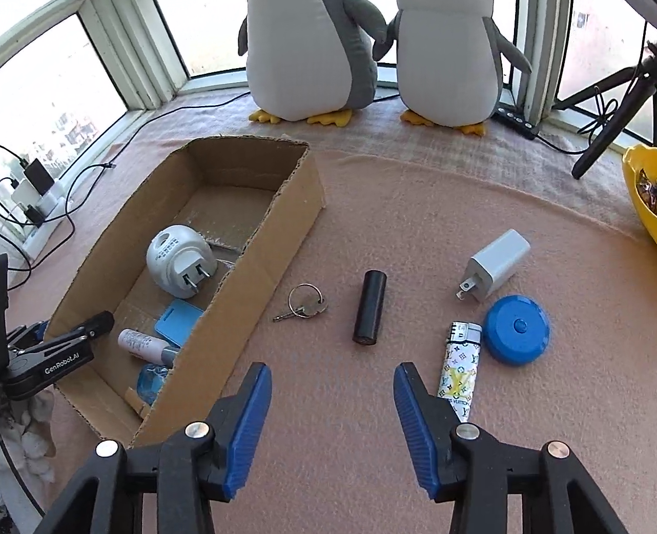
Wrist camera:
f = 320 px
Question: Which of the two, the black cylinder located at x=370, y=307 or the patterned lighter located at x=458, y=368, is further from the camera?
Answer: the black cylinder

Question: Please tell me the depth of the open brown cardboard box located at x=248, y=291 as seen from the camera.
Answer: 20.6 cm

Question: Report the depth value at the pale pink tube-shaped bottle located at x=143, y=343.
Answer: 21.1 cm

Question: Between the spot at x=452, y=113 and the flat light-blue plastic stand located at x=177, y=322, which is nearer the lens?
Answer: the flat light-blue plastic stand located at x=177, y=322

